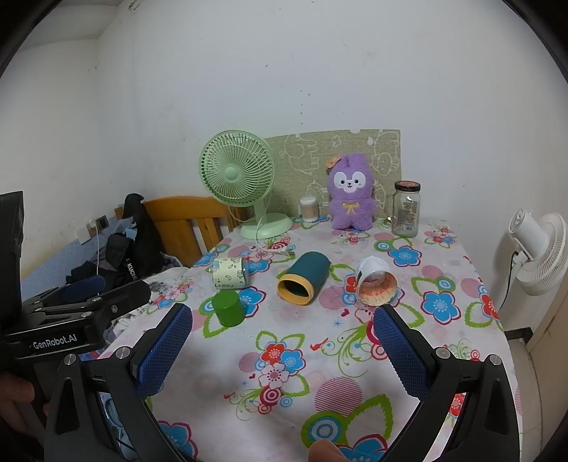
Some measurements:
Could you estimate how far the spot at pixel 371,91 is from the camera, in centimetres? approximately 49.7 cm
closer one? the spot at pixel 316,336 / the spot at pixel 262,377 the spot at pixel 262,377
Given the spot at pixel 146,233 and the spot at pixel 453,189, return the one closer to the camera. the spot at pixel 453,189
